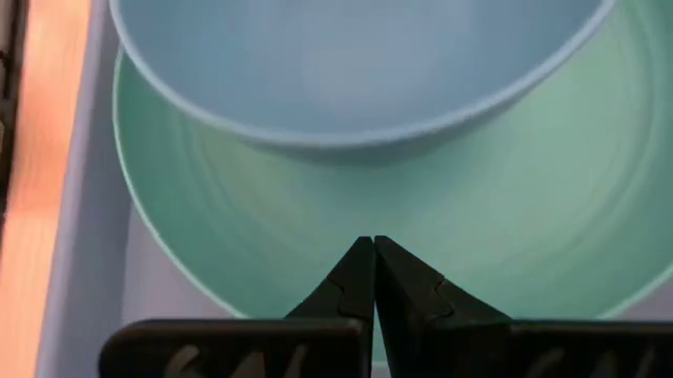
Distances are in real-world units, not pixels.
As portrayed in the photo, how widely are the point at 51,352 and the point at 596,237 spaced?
0.24 metres

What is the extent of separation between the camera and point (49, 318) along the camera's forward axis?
0.490 feet

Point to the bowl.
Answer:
(358, 63)

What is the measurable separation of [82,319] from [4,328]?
51mm

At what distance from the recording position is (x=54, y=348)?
148 mm

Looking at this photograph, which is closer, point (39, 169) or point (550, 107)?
point (550, 107)

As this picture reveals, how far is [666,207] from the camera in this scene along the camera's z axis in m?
0.13

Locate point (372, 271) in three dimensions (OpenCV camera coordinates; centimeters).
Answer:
(0.8, 1.9, 7.9)

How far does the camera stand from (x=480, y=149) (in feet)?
0.50

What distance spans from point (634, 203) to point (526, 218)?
0.04 metres

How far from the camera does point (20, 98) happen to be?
0.21m

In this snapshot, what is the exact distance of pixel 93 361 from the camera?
0.512ft

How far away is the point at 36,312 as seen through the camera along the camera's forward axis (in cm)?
17.2

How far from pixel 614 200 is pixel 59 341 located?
0.25 m

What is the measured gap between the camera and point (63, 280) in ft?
0.50

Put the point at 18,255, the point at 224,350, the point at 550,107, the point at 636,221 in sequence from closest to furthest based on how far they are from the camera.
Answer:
the point at 224,350 → the point at 636,221 → the point at 550,107 → the point at 18,255

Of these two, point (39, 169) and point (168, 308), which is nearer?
point (168, 308)

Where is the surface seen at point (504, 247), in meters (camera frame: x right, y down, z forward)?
(0.070, 0.024, 0.142)
